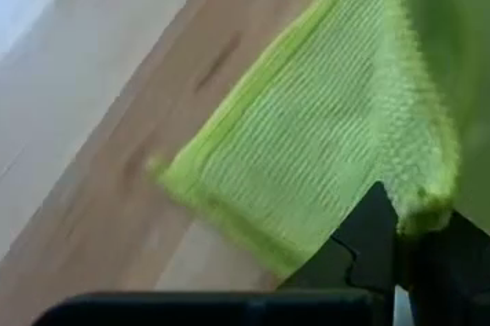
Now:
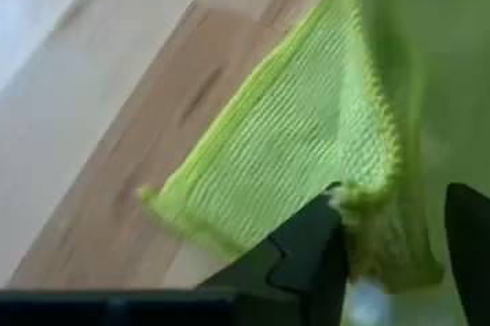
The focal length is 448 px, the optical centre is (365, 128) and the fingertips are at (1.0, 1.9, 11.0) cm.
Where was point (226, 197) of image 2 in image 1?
[241, 172]
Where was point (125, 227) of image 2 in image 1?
[132, 201]
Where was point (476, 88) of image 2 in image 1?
out of view
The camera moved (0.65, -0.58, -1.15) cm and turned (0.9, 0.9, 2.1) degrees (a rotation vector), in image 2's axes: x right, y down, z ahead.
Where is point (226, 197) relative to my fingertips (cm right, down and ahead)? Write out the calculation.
In image 1: (241, 172)
Lens distortion: small
Corrected for the turn = (241, 172) rotated by (-0.9, -0.9, -2.1) degrees = (235, 184)
Shift in y = 184 - 197 = -13 px
Pixels from centre = 184 - 128 = 56 px
Depth = (focal length * move down - pixels from centre * move ahead) / shift = (448 * (-0.58) - 56 * (-1.15)) / (-13) = (-259.84 - (-64.4)) / (-13) = -195.44 / (-13) = 15.0 cm
Right of the camera = (x - centre x) * depth / focal length = (226 - 365) * 15.0 / 448 = -4.7 cm
Down from the camera = (y - centre y) * depth / focal length = (197 - 128) * 15.0 / 448 = 2.3 cm
Offset = (right, down, depth) - fingertips = (-4.7, 2.3, 15.0) - (1.0, 1.9, 11.0) = (-5.7, 0.4, 4.0) cm
Is that point where the fingertips would close? no
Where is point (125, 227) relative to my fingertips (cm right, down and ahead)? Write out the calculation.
In image 1: (132, 201)
Lens distortion: small, but there's too little parallax to triangulate reliably
Depth: about 14.5 cm
Right of the camera = (x - centre x) * depth / focal length = (125 - 365) * 14.5 / 448 = -7.8 cm
Down from the camera = (y - centre y) * depth / focal length = (227 - 128) * 14.5 / 448 = 3.2 cm
Offset = (right, down, depth) - fingertips = (-7.8, 3.2, 14.5) - (1.0, 1.9, 11.0) = (-8.8, 1.3, 3.5) cm
Is that point where the fingertips would close? no
